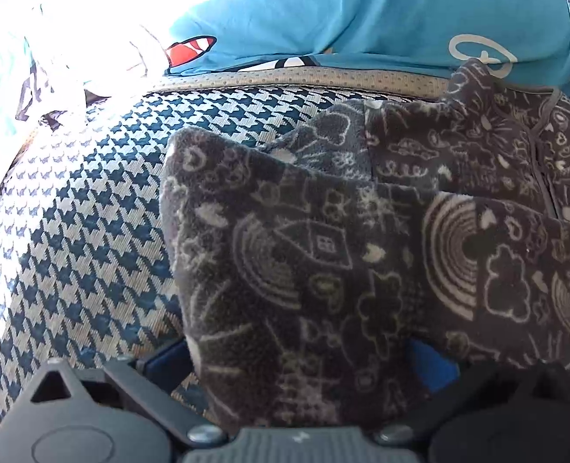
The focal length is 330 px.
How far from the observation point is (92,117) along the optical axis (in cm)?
29.7

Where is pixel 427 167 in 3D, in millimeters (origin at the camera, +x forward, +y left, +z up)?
(189, -89, 42)

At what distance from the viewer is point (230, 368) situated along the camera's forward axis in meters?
0.106

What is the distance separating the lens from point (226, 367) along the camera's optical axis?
10.6 cm

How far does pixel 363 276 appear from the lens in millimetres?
134

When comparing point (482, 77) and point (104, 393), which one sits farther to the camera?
point (482, 77)

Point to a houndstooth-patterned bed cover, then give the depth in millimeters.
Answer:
(76,232), 201 millimeters

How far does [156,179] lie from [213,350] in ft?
0.522

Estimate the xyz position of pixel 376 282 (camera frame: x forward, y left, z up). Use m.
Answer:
(0.134, -0.039, -0.022)

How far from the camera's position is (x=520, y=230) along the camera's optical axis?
14.3cm

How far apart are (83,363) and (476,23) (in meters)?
0.432

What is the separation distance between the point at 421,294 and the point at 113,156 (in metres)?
0.253

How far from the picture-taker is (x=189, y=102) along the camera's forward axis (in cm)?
28.9

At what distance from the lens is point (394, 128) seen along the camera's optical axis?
20.5cm

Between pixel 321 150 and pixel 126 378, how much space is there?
17.6 centimetres

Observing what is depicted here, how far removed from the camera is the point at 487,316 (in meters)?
0.127

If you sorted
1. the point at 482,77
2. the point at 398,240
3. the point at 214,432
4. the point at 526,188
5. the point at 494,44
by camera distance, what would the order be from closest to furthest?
the point at 214,432 < the point at 398,240 < the point at 526,188 < the point at 482,77 < the point at 494,44

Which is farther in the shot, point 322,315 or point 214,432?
point 322,315
